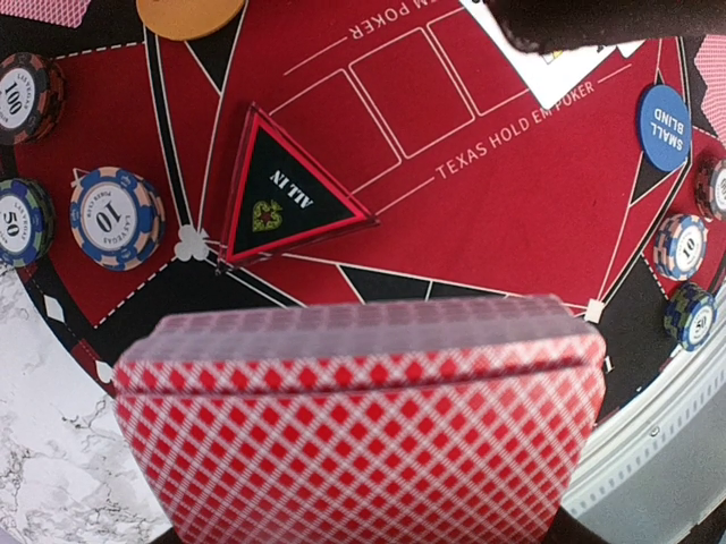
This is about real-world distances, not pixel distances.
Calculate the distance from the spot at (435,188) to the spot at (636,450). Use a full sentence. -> The direct distance between the spot at (435,188) and the spot at (636,450) works out to 11.5 in.
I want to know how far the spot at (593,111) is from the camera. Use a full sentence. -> The estimated depth of the spot at (593,111) from the camera is 6.0 in.
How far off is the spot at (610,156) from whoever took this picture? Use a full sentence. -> The distance between the lens and the spot at (610,156) is 6.3 in.
